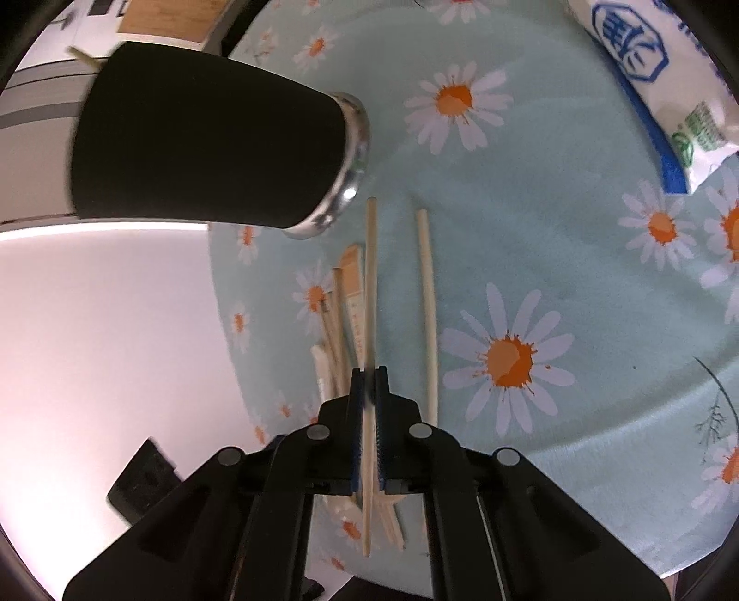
Is point column 303, row 318 nearer to the point the photo was taken from than the holder at column 202, row 138? If something is missing from the image, reply missing.
=> No.
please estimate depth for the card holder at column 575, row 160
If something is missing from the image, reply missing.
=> missing
